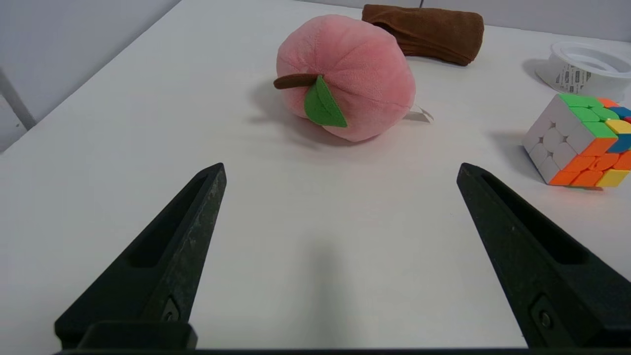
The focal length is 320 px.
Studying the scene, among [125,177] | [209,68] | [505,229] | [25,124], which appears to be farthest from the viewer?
[209,68]

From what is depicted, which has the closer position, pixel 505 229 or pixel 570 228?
pixel 505 229

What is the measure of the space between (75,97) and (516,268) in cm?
36.9

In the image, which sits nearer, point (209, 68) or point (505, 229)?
point (505, 229)

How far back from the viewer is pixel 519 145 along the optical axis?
0.306m

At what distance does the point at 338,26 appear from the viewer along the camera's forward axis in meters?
0.246

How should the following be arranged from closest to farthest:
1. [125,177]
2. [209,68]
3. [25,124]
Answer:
[125,177], [25,124], [209,68]

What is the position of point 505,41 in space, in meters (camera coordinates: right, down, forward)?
(0.311, -0.226, 0.513)

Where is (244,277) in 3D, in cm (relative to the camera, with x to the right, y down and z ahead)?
(-4.1, 5.7, 18.5)

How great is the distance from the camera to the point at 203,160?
252 millimetres

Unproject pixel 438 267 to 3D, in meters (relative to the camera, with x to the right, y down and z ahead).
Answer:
(0.079, 0.056, 0.201)

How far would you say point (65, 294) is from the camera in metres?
0.169

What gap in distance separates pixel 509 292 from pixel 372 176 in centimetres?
16.8

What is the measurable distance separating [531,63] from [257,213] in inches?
18.30

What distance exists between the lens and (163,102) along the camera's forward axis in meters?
0.304

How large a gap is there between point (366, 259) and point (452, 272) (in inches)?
2.17

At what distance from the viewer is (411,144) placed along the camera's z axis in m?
0.292

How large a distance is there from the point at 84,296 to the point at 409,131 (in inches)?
11.28

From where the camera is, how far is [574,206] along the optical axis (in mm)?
250

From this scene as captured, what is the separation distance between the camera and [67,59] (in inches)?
11.77

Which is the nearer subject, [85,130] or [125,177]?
[125,177]

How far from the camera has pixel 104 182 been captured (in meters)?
0.227

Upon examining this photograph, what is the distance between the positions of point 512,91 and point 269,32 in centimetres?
33.0
